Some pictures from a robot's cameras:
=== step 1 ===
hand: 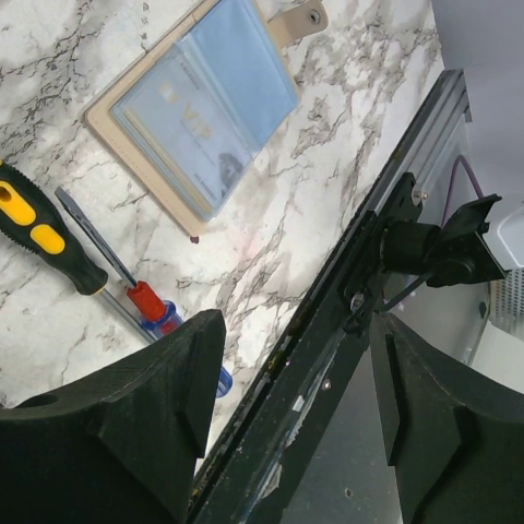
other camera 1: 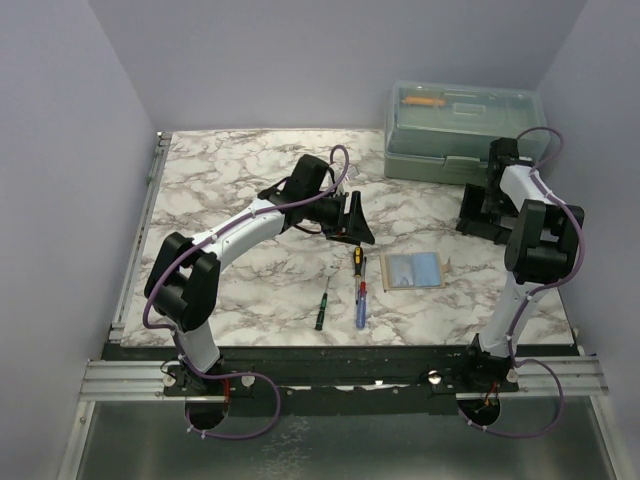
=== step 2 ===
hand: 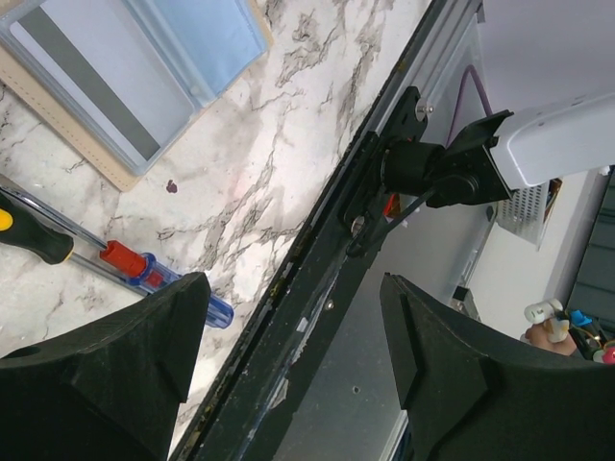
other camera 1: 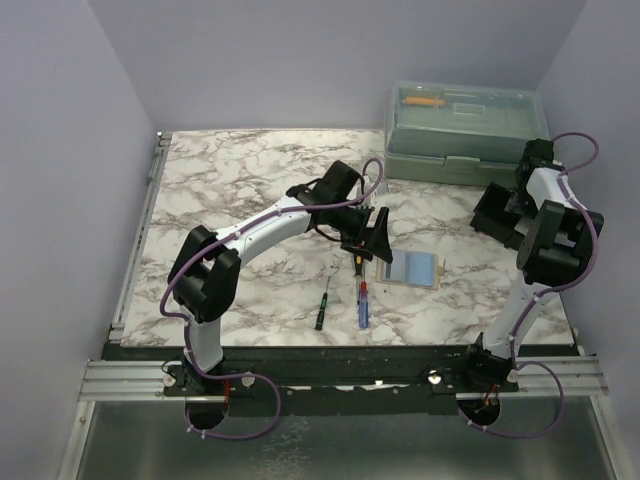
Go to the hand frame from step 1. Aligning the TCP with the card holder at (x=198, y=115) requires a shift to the left.
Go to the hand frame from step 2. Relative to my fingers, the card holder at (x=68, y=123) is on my left.
